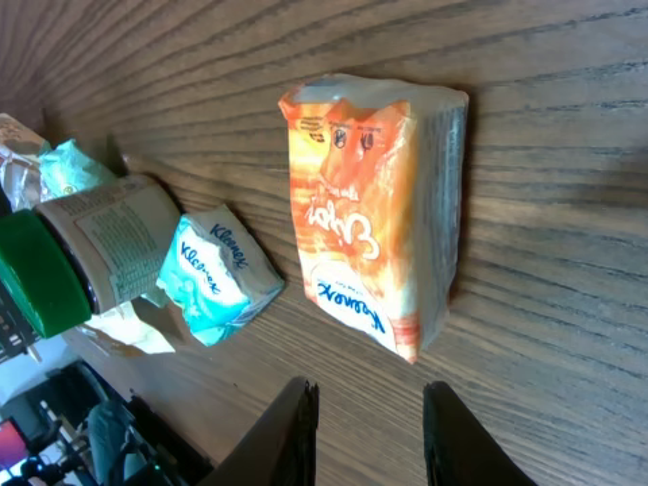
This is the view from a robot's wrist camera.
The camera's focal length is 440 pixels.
**fingertips to the snack bag near (377, 128), forward component along the gripper's pointing direction only? Give it in inches. Just the number.**
1.3

**What forward advance puts the fingertips level with the jar? Give it in inches. Just the number.**
4.7

**Based on this wrist cam shot, is the jar left of where the TCP is now? Yes or no?**
yes

**Find the gripper displacement, left-right and up-down in the camera view, that aligns it with the snack bag near (377, 128). Give it in inches. Just the number. Positive means left and down.**
(0.0, -2.1)

